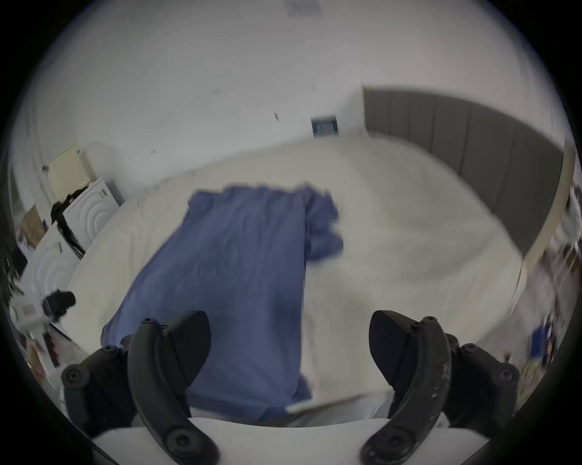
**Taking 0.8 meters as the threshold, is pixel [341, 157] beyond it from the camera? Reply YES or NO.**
NO

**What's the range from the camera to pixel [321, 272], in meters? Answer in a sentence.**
Pixel [321, 272] lies at roughly 0.29 meters from the camera.

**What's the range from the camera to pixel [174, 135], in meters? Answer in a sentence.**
The estimated depth of pixel [174, 135] from the camera is 0.91 meters.

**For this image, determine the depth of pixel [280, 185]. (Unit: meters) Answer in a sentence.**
Seen from the camera, pixel [280, 185] lies at a depth of 0.54 meters.

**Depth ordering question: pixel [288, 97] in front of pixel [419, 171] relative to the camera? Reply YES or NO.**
NO

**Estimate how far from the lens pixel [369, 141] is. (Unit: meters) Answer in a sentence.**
Looking through the camera, pixel [369, 141] is about 0.74 meters away.

